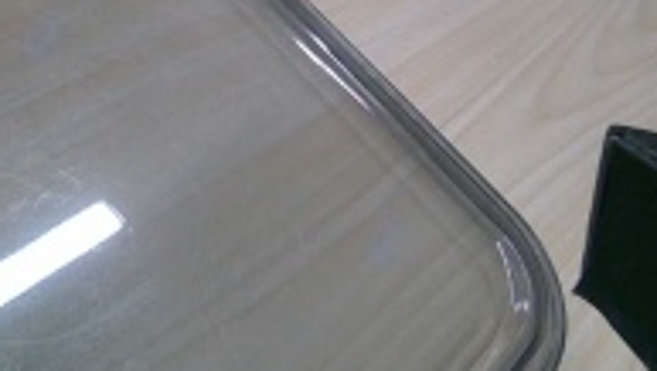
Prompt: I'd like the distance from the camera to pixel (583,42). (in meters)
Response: 0.266 meters

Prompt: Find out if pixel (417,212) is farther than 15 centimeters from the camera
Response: yes

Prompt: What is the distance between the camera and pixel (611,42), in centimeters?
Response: 27.2 centimeters

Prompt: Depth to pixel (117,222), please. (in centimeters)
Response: 15.2 centimeters

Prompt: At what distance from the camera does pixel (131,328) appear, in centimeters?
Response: 14.3 centimeters

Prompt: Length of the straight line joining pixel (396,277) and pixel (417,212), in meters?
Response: 0.020 meters

